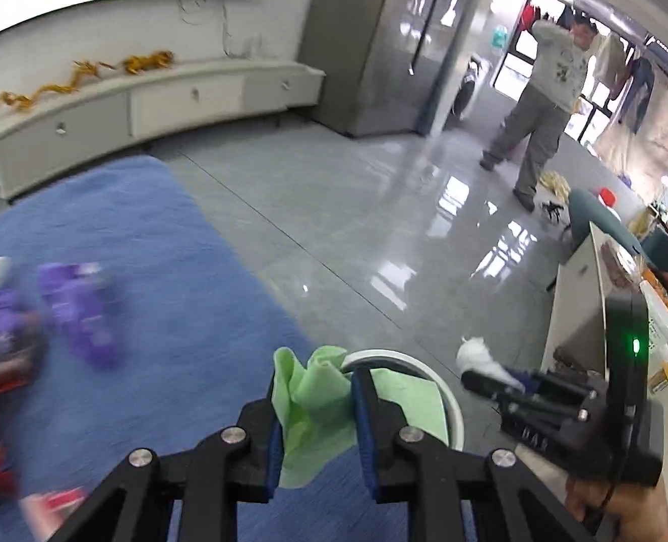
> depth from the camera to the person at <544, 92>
139.1 cm
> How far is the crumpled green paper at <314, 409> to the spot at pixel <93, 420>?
13.7 cm
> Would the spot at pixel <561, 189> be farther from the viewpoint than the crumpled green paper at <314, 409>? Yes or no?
Yes
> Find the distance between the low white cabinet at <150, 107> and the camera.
100.2 cm
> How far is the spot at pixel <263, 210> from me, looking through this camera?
108.1 cm
